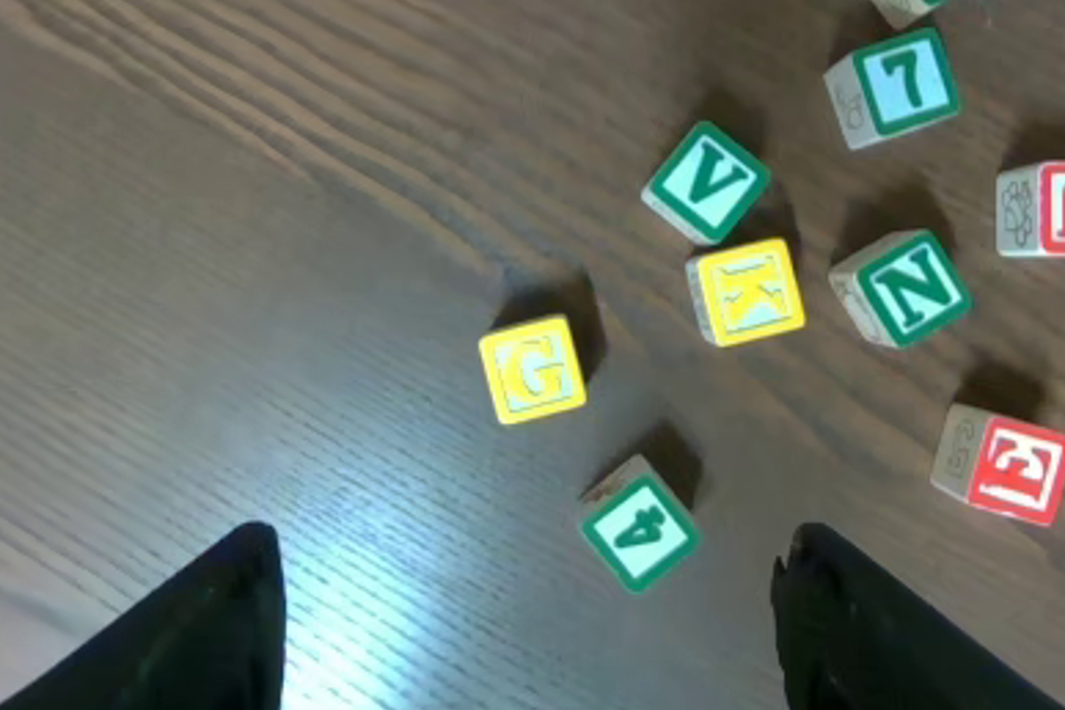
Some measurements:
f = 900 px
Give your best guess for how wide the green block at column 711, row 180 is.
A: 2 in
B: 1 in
B

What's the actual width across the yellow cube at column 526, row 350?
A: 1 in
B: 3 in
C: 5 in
A

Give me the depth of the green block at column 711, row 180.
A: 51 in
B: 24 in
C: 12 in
C

